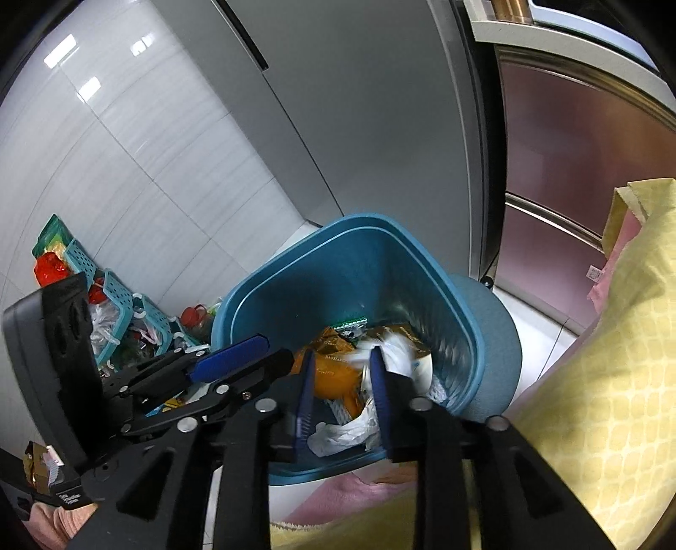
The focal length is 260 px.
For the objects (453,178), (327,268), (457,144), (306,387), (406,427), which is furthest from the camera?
(453,178)

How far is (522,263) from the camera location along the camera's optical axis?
0.575 metres

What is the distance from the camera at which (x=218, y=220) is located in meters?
1.029

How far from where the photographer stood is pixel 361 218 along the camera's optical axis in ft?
0.823

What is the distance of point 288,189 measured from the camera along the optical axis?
1.094 metres

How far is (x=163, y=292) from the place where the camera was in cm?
99.1

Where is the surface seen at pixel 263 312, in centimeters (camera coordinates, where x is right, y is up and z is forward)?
(-8.5, -2.2, 28.1)

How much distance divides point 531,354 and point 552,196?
46.0 centimetres

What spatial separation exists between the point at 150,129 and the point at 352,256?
976 millimetres

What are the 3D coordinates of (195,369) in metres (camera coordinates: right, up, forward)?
(-0.072, -0.038, 0.112)

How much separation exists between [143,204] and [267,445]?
1.093 m

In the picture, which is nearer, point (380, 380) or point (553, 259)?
point (380, 380)

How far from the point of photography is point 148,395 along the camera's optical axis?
0.316 feet

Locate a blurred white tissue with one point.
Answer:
(393, 351)

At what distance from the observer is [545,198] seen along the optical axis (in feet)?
1.293

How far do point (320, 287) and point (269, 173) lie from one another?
0.975 metres

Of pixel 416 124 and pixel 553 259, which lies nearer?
pixel 416 124

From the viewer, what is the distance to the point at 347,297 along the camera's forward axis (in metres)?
0.337
